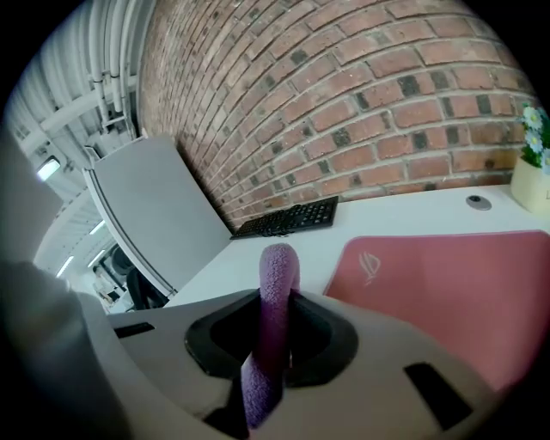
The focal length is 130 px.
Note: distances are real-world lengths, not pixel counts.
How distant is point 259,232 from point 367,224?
1.004 feet

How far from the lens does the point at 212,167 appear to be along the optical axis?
0.630 meters

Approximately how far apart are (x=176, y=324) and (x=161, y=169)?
2.816 ft

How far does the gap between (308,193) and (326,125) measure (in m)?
0.209

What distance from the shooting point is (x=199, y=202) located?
71.1 centimetres

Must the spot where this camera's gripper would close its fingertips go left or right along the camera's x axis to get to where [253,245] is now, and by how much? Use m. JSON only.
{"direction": "left", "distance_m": 0.062}

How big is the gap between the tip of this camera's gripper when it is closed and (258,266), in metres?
0.202

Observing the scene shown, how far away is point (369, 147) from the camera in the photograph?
236mm

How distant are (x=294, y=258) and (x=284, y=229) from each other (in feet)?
0.791

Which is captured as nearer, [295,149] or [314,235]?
[314,235]

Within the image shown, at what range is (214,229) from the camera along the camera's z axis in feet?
2.513

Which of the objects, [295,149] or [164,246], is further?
[164,246]

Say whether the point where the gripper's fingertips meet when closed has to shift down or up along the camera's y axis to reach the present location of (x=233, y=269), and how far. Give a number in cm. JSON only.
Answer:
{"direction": "down", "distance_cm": 7.4}

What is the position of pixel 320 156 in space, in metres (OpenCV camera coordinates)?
(0.122, -0.185, 0.322)

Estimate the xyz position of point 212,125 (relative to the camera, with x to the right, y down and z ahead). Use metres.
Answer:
(-0.269, -0.426, 0.445)

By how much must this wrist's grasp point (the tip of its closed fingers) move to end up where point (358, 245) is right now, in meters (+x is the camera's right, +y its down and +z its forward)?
(0.148, -0.017, 0.090)

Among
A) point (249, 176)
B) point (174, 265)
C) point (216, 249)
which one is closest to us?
point (249, 176)

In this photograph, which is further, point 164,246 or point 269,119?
point 164,246

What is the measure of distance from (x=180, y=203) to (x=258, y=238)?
541 millimetres

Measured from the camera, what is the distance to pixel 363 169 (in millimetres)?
275

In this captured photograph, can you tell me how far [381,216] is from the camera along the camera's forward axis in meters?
0.220

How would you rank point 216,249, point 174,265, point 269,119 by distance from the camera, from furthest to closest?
point 216,249 → point 174,265 → point 269,119

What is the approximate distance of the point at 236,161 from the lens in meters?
0.508

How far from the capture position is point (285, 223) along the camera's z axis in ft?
1.209

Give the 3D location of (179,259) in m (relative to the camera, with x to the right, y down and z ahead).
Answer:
(-0.524, 0.194, 0.599)

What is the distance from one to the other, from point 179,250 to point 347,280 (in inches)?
30.33

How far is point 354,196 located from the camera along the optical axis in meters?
0.330
